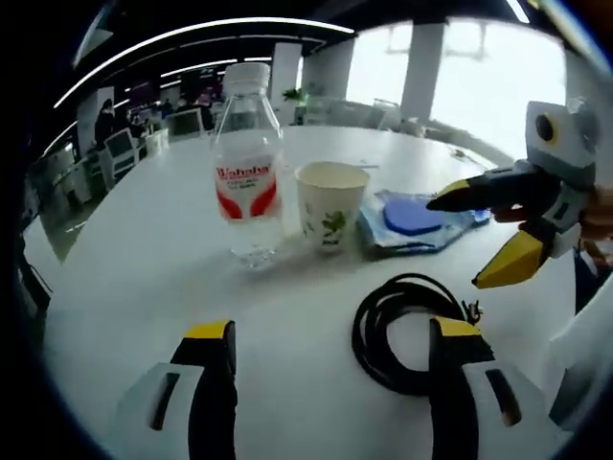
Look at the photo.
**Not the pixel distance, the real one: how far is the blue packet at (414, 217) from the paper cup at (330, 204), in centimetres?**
15.7 centimetres

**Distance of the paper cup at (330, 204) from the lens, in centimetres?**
17.1 centimetres

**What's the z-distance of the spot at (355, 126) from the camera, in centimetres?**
137.4 centimetres

